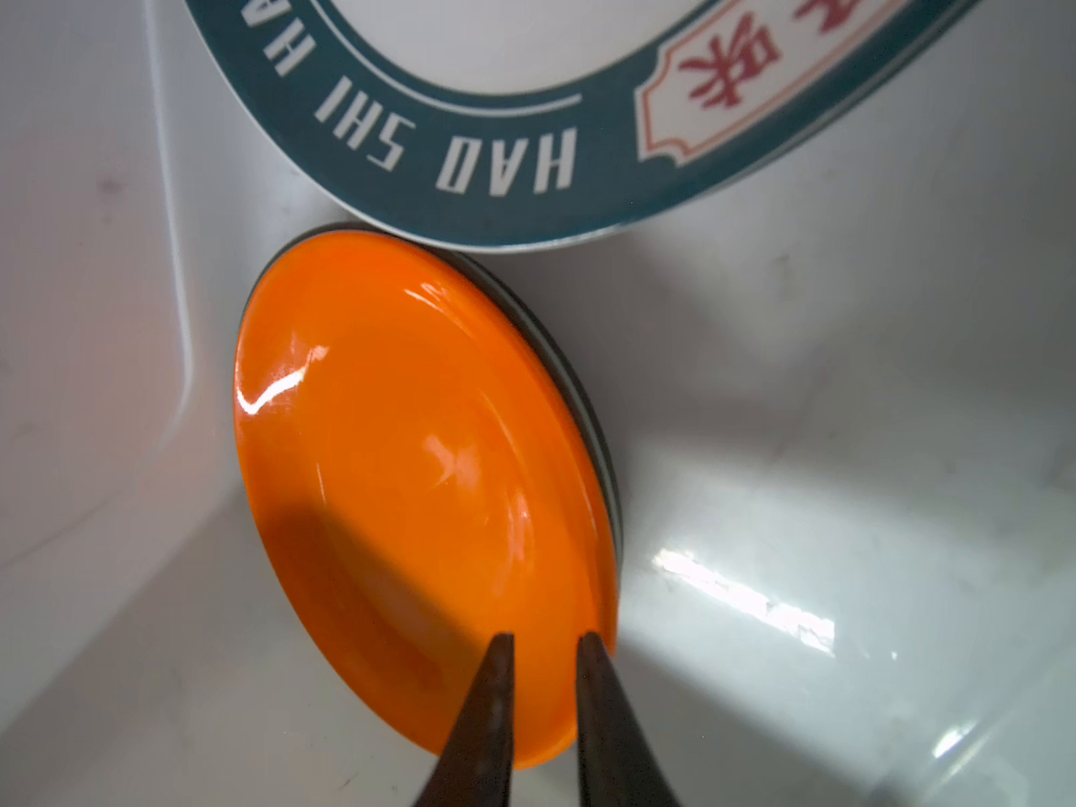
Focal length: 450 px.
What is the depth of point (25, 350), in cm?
12.1
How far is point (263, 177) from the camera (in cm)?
14.4
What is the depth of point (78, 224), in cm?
12.1
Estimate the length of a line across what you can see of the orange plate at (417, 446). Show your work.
Real span ≈ 14.4 cm
Opposite edges: (301, 241), (551, 758)
Span in pixels = sqrt((551 - 301)^2 + (758 - 241)^2) = 574 px
